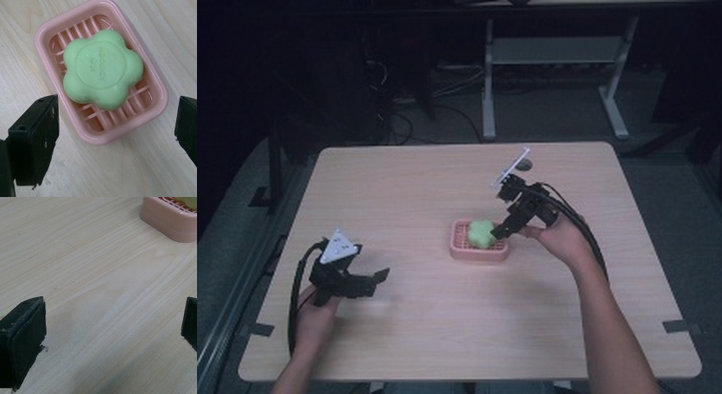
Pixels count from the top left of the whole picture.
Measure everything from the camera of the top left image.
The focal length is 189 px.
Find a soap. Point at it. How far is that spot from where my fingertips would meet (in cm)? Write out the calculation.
Where the fingertips would meet: pixel (113, 104), depth: about 11.2 cm
Soap: pixel (103, 70), depth: about 14.2 cm
Forward = object depth - fingertip depth = 14.2 - 11.2 = 3.0 cm
Right of the fingertips: about -0.6 cm
Down from the fingertips: about -2.4 cm
Total distance = sqrt(forward^2 + right^2 + down^2) = sqrt(3.0^2 + (-0.6)^2 + (-2.4)^2) = 3.9 cm
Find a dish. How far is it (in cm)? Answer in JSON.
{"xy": [46, 32], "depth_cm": 17.1}
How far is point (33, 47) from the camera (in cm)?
20.4
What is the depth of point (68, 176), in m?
0.180
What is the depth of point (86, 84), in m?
0.141
